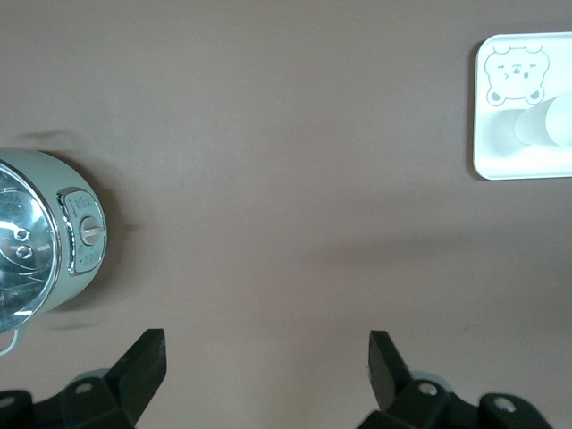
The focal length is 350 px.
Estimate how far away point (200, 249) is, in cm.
56.9
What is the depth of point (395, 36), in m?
0.534
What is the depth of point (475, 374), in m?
0.609
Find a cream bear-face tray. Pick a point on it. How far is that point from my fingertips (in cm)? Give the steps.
Where the fingertips would meet: at (267, 349), depth ≈ 16.4 cm
Cream bear-face tray: at (523, 89), depth ≈ 54.7 cm
Ahead = object depth - fingertip depth = 54.7 - 16.4 = 38.3 cm
Right of the fingertips ≈ 38.4 cm
Down from the fingertips ≈ -26.7 cm
Total distance = √(ahead² + right² + down²) = √(38.3² + 38.4² + (-26.7)²) = 60.5 cm
